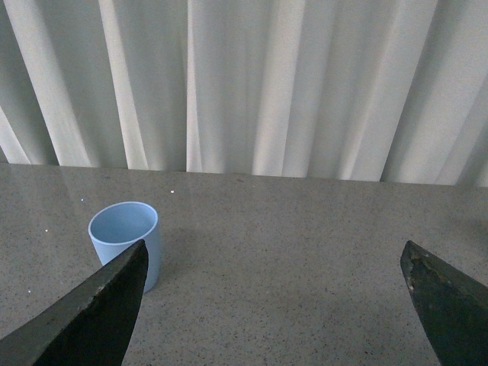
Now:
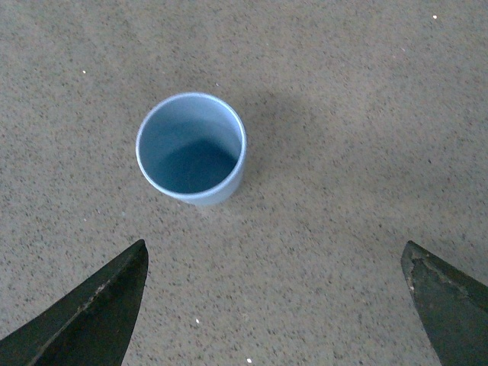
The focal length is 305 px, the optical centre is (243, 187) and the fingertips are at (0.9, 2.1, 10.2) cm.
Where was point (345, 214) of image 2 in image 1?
[241, 289]
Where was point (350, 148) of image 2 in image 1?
[238, 251]
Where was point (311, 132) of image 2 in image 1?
[210, 245]
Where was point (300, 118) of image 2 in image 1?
[202, 239]
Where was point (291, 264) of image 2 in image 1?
[203, 329]
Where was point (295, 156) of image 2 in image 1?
[200, 260]
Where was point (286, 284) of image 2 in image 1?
[199, 344]
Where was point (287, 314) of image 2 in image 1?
out of view
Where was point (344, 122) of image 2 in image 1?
[231, 238]
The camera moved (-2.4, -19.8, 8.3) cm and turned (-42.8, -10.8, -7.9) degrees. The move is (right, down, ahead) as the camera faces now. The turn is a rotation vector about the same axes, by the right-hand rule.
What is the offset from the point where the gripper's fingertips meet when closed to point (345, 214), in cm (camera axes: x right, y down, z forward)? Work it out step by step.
In image 1: (241, 289)
Lens distortion: small
Corrected for the turn = (241, 289) rotated by (42.8, 10.8, 7.9) degrees = (305, 52)
Parallax in y = 52 − 214 = -162 px
Pixels from centre = 52 − 187 = -135 px
Depth = (focal length × move down − pixels from centre × move ahead) ÷ parallax = (305 × (-19.8) − (-135) × 8.3) ÷ (-162) = (-6039 − (-1120.5)) ÷ (-162) = -4918.5 ÷ (-162) = 30.4 cm
Right of the camera = (x − centre x) × depth ÷ focal length = (345 − 243) × 30.4 ÷ 305 = 10.2 cm
Down from the camera = (y − centre y) × depth ÷ focal length = (214 − 187) × 30.4 ÷ 305 = 2.7 cm
Offset = (right, down, depth) − fingertips = (10.2, 2.7, 30.4) − (0.9, 2.1, 10.2) = (9.3, 0.6, 20.2) cm
Between the fingers? no
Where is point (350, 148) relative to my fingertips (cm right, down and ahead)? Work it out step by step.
In image 1: (238, 251)
Lens distortion: small
Corrected for the turn = (238, 251) rotated by (42.8, 10.8, 7.9) degrees = (310, 6)
Parallax in y = 6 − 148 = -142 px
Pixels from centre = 6 − 187 = -181 px
Depth = (focal length × move down − pixels from centre × move ahead) ÷ parallax = (305 × (-19.8) − (-181) × 8.3) ÷ (-142) = (-6039 − (-1502.3)) ÷ (-142) = -4536.7 ÷ (-142) = 31.9 cm
Right of the camera = (x − centre x) × depth ÷ focal length = (350 − 243) × 31.9 ÷ 305 = 11.2 cm
Down from the camera = (y − centre y) × depth ÷ focal length = (148 − 187) × 31.9 ÷ 305 = -4.1 cm
Offset = (right, down, depth) − fingertips = (11.2, -4.1, 31.9) − (0.9, 2.1, 10.2) = (10.3, -6.2, 21.7) cm
Between the fingers? no
